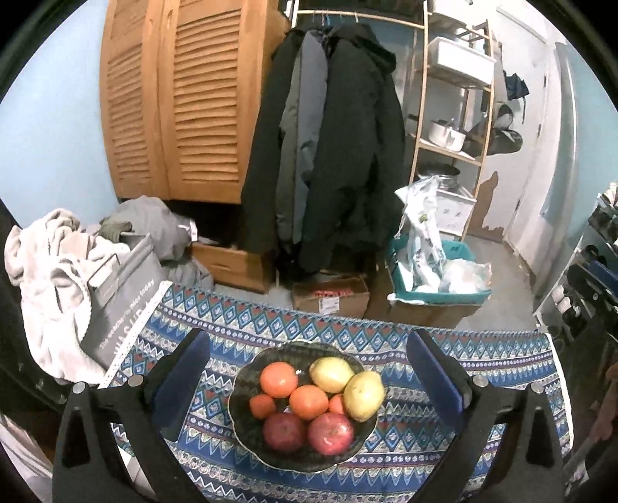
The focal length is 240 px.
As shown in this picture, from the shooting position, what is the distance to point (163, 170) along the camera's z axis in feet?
2.350

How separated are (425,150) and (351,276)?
0.667m

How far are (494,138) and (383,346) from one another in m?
0.896

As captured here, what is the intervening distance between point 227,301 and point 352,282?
53.5 cm

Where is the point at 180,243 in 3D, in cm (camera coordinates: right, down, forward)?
(-45.4, -6.0, 76.4)

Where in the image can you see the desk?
(501, 356)

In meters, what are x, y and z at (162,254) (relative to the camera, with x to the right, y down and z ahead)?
(-0.497, -0.021, 0.704)

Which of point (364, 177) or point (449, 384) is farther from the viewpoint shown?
point (364, 177)

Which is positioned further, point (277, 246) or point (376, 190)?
point (277, 246)

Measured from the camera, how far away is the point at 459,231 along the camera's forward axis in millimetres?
802

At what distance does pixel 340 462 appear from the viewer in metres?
0.245

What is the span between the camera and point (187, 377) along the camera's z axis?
0.267ft

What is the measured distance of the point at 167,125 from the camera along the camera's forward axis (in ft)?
1.989

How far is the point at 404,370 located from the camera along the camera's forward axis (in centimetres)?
39.4

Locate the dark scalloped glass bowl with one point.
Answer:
[247,422]

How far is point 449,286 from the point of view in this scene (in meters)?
0.645

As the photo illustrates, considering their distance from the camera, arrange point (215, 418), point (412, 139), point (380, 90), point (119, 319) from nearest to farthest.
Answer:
1. point (215, 418)
2. point (119, 319)
3. point (380, 90)
4. point (412, 139)

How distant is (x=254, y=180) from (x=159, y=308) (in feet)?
1.388

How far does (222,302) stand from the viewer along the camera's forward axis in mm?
509
